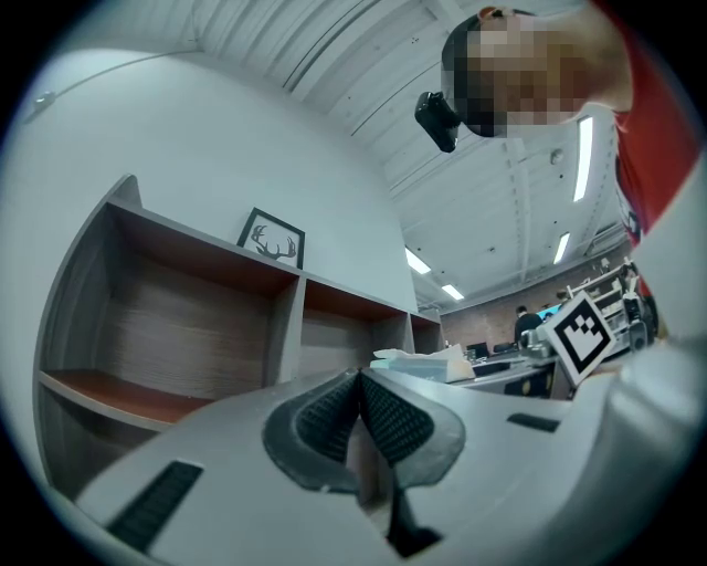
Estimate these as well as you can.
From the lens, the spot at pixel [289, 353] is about 19.7 centimeters away.
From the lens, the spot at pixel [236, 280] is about 24.5 centimeters away.
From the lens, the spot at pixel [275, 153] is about 49.0 centimeters away.
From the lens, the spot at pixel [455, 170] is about 144.8 centimeters away.
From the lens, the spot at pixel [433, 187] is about 165.4 centimeters away.
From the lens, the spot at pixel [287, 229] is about 40.6 centimeters away.
